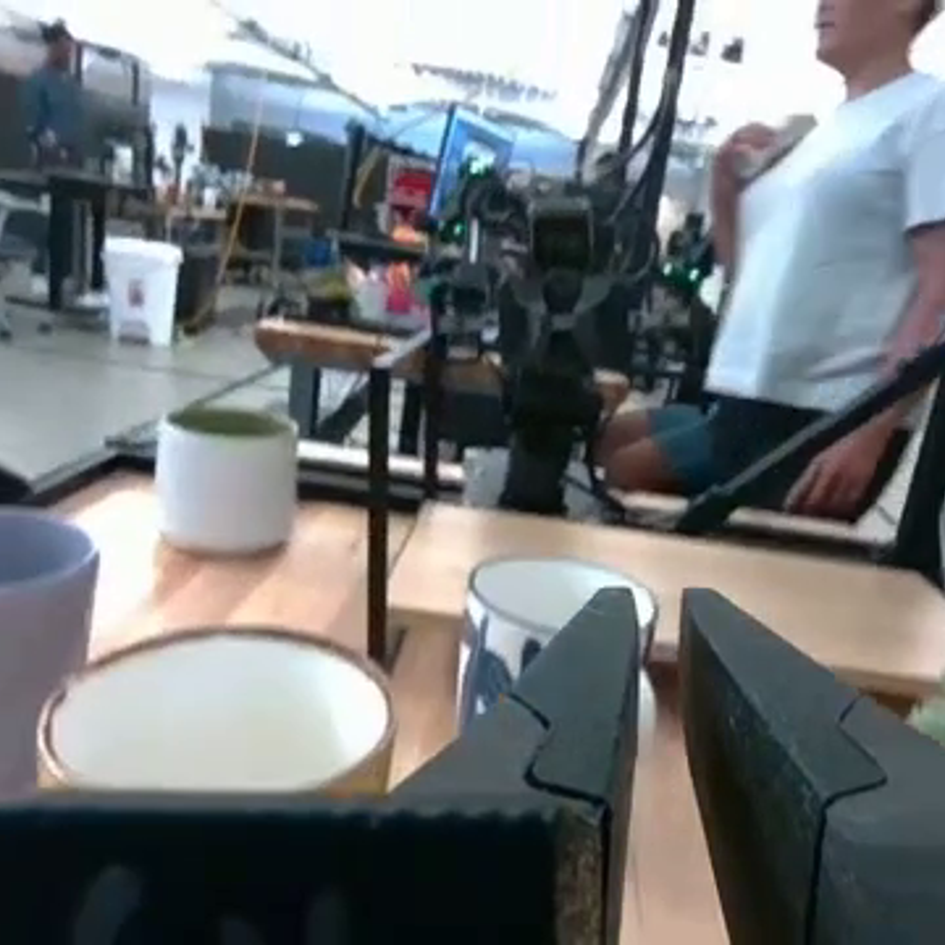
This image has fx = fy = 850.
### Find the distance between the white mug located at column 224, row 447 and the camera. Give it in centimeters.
59.9 centimeters

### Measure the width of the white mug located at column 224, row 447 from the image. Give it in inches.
3.8 inches

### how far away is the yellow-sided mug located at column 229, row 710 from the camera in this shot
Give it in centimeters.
26.1 centimeters

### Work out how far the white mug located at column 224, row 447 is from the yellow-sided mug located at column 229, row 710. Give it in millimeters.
380 millimeters

